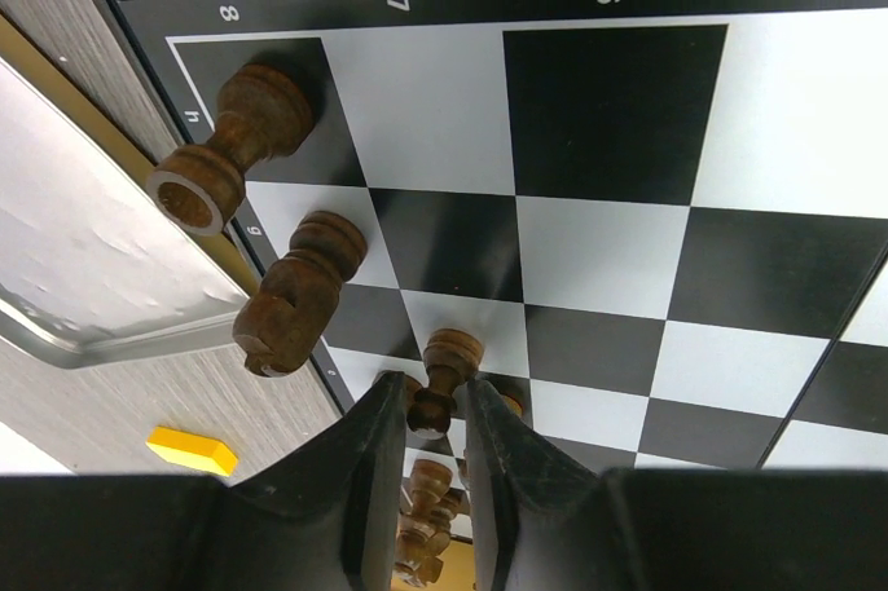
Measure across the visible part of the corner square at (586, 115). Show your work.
Real size ≈ 3.1 cm
Opposite edges: (510, 115), (707, 115)
Apparent size = 707 - 510 = 197 px
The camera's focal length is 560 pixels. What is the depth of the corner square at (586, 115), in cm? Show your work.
Depth = focal length * real size / apparent size = 560 * 3.1 / 197 = 8.8 cm
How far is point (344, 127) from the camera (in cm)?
10.8
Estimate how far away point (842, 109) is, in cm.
7.9
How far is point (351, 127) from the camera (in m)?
0.11
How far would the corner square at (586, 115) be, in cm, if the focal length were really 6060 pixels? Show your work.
Depth = focal length * real size / apparent size = 6060 * 3.1 / 197 = 95.4 cm
